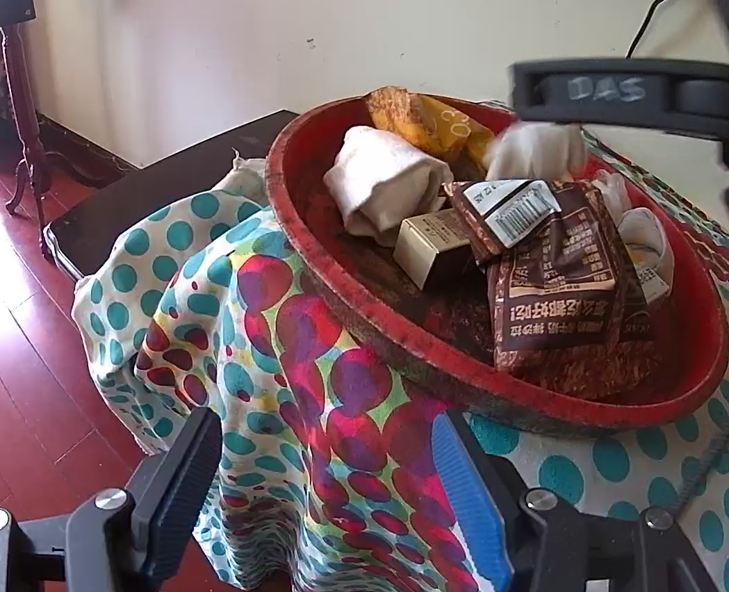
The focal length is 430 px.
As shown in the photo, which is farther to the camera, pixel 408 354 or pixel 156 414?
pixel 156 414

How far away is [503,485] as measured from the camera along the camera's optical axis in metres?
0.080

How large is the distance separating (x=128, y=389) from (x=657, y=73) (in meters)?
0.459

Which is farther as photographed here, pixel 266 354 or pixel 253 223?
pixel 253 223

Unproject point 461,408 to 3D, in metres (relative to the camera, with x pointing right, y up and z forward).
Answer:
(0.041, -0.047, 0.174)

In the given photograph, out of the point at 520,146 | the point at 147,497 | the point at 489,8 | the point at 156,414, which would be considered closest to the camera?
the point at 147,497

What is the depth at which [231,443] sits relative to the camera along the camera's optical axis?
27.1 centimetres

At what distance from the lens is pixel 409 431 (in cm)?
16.8

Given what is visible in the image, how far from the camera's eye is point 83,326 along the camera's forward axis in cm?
35.7

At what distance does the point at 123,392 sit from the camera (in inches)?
15.25

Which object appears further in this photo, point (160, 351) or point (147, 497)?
point (160, 351)

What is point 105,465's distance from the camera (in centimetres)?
64.7

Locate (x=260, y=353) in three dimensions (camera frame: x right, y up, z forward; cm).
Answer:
(-5.7, -3.1, 22.6)

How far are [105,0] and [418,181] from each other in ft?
4.063

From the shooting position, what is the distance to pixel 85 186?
3.896ft

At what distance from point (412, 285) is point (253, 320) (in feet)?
0.283

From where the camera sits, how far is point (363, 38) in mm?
591

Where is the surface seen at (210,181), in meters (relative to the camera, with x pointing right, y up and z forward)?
(-0.202, 0.154, 0.527)

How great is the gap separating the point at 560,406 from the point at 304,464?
0.171 m

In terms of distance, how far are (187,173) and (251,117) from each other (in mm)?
346

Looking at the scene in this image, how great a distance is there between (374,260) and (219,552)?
0.549m

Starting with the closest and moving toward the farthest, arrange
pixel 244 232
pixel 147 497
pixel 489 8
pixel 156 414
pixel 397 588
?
pixel 147 497
pixel 244 232
pixel 397 588
pixel 156 414
pixel 489 8

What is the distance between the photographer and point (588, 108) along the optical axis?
109mm
